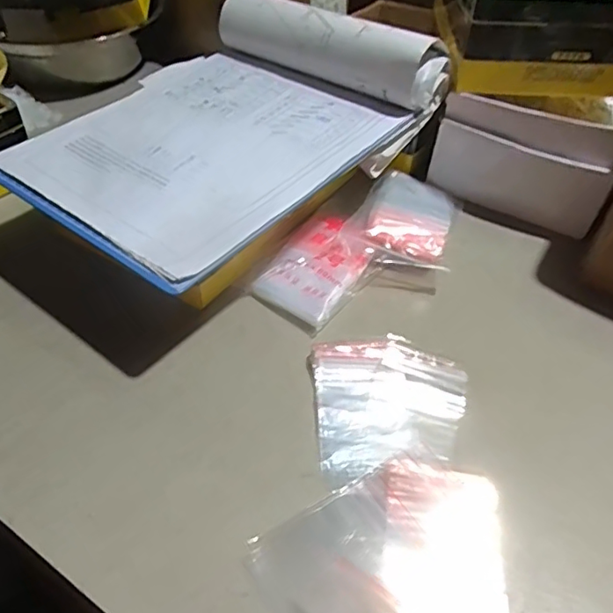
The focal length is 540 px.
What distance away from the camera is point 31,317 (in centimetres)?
40.5

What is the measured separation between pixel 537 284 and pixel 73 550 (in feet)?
1.336

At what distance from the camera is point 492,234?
0.522 meters

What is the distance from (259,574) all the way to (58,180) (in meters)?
0.318

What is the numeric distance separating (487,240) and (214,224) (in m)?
0.267

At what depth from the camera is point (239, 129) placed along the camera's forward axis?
0.466 meters

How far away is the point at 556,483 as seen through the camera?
1.108 feet

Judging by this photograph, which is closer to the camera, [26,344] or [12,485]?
[12,485]

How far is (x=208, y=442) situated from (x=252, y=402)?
42 mm

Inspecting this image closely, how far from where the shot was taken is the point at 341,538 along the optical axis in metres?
0.296

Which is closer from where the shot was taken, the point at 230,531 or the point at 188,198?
the point at 230,531

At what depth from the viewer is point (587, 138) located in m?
0.479

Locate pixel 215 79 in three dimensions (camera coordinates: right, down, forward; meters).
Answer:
(-0.086, -0.211, 0.522)

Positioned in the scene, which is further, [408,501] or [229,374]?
[229,374]

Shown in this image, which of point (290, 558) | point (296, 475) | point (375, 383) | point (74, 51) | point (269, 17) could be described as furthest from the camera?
point (74, 51)

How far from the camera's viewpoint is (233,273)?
0.442 meters

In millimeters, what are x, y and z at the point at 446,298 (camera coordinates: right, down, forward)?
(113, -5, 453)

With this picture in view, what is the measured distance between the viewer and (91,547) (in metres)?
0.284

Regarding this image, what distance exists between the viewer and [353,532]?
11.76 inches

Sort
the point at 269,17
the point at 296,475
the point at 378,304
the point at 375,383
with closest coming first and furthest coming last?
1. the point at 296,475
2. the point at 375,383
3. the point at 378,304
4. the point at 269,17

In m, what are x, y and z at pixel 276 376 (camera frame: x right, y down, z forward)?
(-0.022, 0.050, 0.382)

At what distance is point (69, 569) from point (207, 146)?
32.4 centimetres

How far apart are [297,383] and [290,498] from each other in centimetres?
8.7
